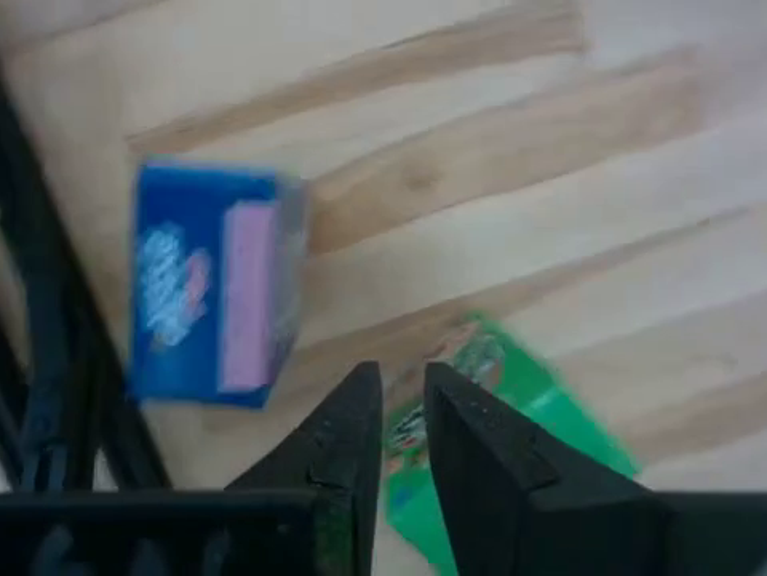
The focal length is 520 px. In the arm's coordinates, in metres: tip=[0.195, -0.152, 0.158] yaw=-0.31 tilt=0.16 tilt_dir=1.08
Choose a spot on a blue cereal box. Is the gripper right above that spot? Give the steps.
Blue cereal box: pixel (218, 215)
Spot straight below the gripper: (367, 269)
Gap right in the image ≈ -0.048 m
Gap up in the image ≈ 0.034 m
Image right, in the arm's axes = (cos(yaw), sin(yaw)) = (cos(-0.31), sin(-0.31)) = (0.952, -0.305)
Image up, in the arm's axes = (-sin(yaw), cos(yaw)) = (0.305, 0.952)
Move = gap right · image right + gap up · image up = -0.048 · (0.952, -0.305) + 0.034 · (0.305, 0.952) = (-0.035, 0.047) m
New position = tip + move = (0.195, -0.152) + (-0.035, 0.047) = (0.160, -0.105) m
Length of the move = √((-0.035)² + 0.047²) = 0.059 m
Lined up (within 0.02 m)? 0.059 ≥ 0.02, so no
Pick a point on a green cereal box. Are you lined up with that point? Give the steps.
Green cereal box: pixel (476, 349)
Spot straight below the gripper: (367, 269)
Gap right in the image ≈ 0.052 m
Gap up in the image ≈ -0.035 m
Image right, in the arm's axes = (cos(yaw), sin(yaw)) = (cos(-0.31), sin(-0.31)) = (0.952, -0.305)
Image up, in the arm's axes = (-sin(yaw), cos(yaw)) = (0.305, 0.952)
Move = gap right · image right + gap up · image up = 0.052 · (0.952, -0.305) + (-0.035) · (0.305, 0.952) = (0.039, -0.049) m
New position = tip + move = (0.195, -0.152) + (0.039, -0.049) = (0.234, -0.201) m
Length of the move = √(0.039² + (-0.049)²) = 0.063 m
Lined up (within 0.02 m)? 0.063 ≥ 0.02, so no
